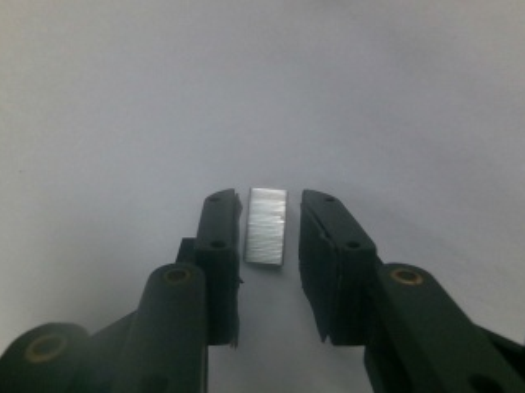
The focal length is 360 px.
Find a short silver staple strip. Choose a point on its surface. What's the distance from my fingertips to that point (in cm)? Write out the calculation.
Where the fingertips would meet: pixel (265, 216), depth ≈ 11.2 cm
Short silver staple strip: pixel (266, 225), depth ≈ 12.2 cm
Ahead = object depth − fingertip depth = 12.2 − 11.2 = 1.0 cm
Right of the fingertips ≈ 0.1 cm
Down from the fingertips ≈ 0.4 cm
Straight-line distance = √(ahead² + right² + down²) = √(1.0² + 0.1² + 0.4²) = 1.1 cm
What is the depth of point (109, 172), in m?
0.132
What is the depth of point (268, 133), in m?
0.130
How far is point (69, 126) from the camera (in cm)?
13.8
